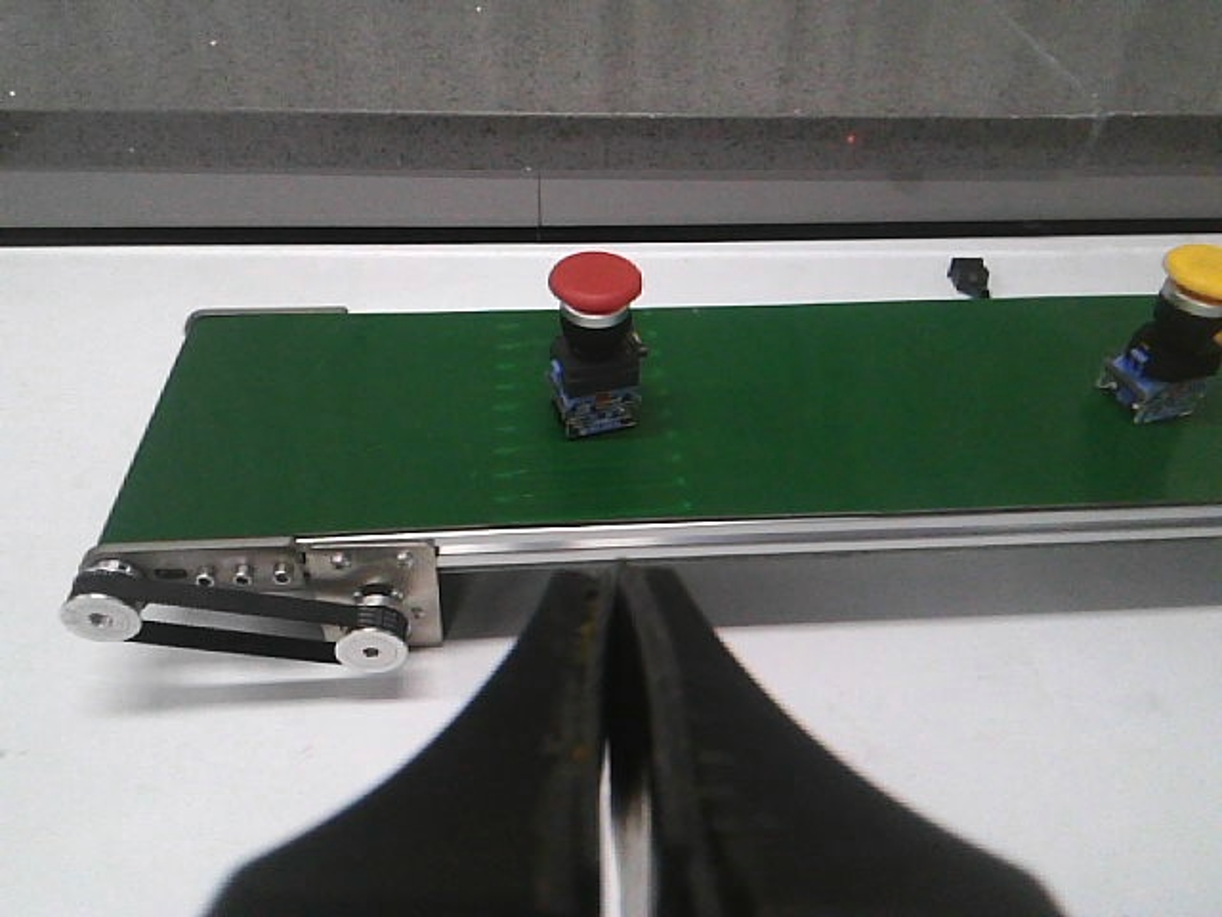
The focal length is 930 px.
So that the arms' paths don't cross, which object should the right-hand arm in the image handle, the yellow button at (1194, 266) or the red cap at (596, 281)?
the yellow button
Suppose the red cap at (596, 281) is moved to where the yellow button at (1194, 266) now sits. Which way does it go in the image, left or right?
right
